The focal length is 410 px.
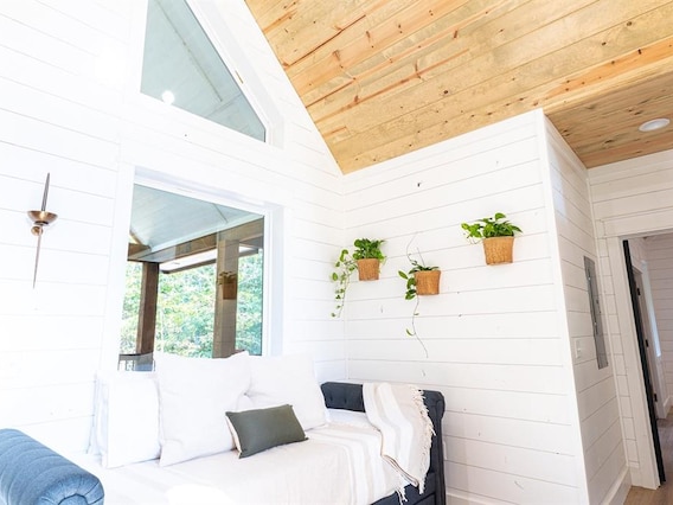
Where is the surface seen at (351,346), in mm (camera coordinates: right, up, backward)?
(124, -768, -3330)

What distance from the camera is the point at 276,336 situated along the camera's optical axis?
9.58ft

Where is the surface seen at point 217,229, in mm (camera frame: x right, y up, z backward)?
(-809, 157, -2829)

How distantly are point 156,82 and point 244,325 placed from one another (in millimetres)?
1666

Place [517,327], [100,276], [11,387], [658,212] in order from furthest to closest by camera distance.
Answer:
[658,212] → [517,327] → [100,276] → [11,387]

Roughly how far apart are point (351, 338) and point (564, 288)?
1640 mm

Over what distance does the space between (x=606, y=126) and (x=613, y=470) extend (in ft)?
7.87

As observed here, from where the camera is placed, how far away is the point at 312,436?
2.17 meters

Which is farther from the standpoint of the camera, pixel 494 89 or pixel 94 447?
pixel 494 89

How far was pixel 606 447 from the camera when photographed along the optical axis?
2.68 m

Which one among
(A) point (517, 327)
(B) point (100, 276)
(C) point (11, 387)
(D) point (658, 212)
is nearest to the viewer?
(C) point (11, 387)

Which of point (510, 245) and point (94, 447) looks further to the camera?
point (510, 245)

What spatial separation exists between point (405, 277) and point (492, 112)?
1.27m

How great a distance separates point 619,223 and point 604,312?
0.77m

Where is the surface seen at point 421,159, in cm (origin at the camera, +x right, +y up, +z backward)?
(65, 71, -312)

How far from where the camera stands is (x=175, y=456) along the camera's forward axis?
5.83ft

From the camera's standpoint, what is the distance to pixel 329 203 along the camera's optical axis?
137 inches

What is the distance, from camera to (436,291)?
2834 millimetres

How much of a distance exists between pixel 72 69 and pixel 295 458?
7.22 feet

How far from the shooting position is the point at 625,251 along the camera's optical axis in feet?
11.2

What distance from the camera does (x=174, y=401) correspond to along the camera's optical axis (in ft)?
6.21

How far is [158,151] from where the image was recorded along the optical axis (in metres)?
2.42

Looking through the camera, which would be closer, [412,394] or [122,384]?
[122,384]
